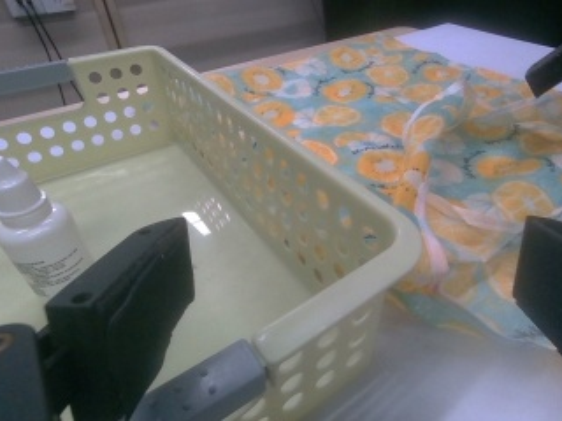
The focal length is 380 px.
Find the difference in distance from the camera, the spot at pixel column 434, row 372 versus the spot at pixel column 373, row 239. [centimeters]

Looks like 3.0 centimeters.

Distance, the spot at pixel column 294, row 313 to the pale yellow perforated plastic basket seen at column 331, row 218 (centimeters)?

approx 6.9 centimeters

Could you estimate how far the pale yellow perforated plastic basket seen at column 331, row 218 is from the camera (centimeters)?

It's roughly 16.2 centimeters from the lens.

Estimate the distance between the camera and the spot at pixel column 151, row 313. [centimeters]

The depth is 7.9 centimeters.

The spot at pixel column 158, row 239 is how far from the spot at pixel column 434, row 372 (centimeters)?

14.6 centimeters

